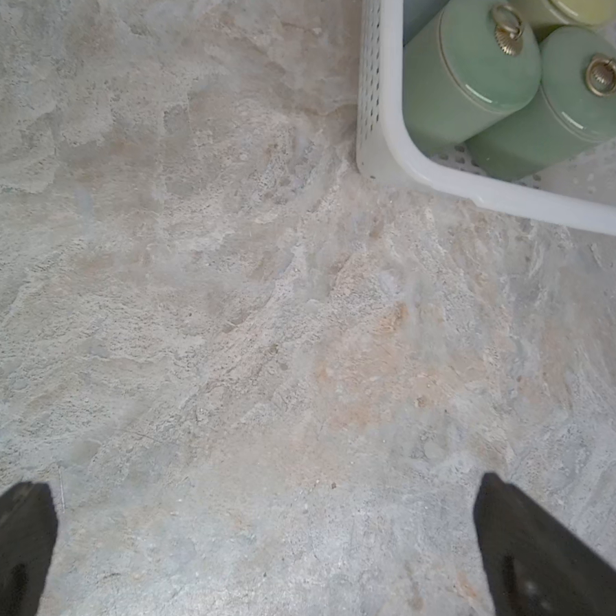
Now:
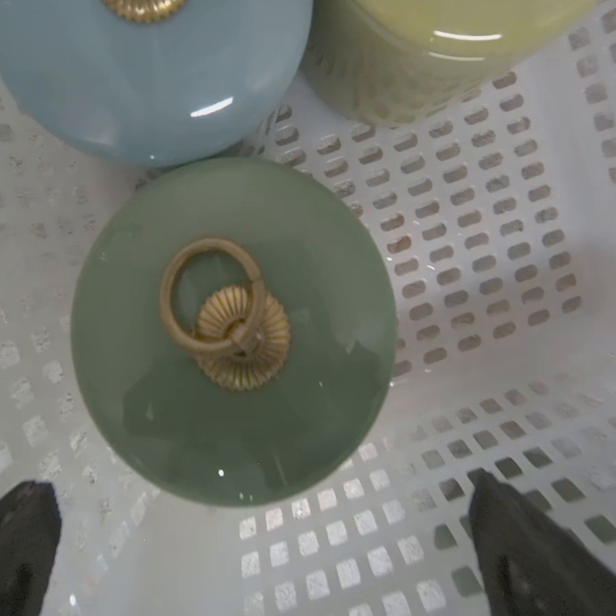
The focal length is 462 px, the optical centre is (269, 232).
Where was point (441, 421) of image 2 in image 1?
[411, 423]
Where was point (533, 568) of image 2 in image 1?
on the gripper
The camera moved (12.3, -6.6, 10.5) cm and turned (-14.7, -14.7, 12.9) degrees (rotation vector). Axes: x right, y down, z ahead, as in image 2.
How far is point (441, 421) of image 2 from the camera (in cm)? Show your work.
Match in image 1: (411, 423)
Lens distortion: small, but non-square pixels can throw off triangulation
Estimated depth ≈ 19.6 cm
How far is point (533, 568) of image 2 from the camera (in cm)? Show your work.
Match in image 1: it moves with the camera, so can't triangulate
Estimated depth ≈ 7.1 cm
